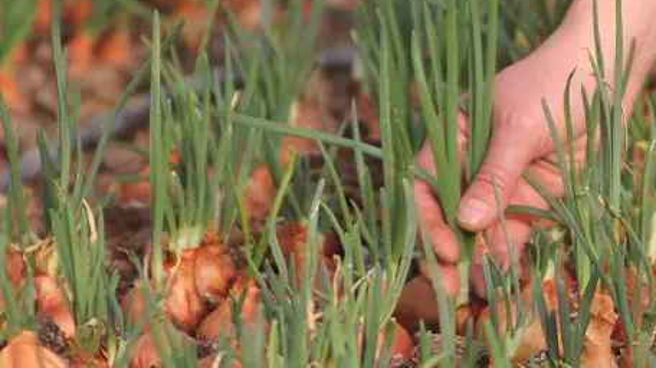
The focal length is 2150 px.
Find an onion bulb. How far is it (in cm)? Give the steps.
Position in the image: (196, 281)
Opposite edges: (179, 322), (216, 232)
Span in the image = √((216 - 179)² + (322 - 232)²) = 97 px
Physical span ≈ 5.0 cm
Distance from the camera = focal length · physical span / span in the image = 2150 · 5.0 / 97 = 110.8 cm
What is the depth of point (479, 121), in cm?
107.8
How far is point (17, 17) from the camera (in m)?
1.399
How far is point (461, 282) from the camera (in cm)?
109.3
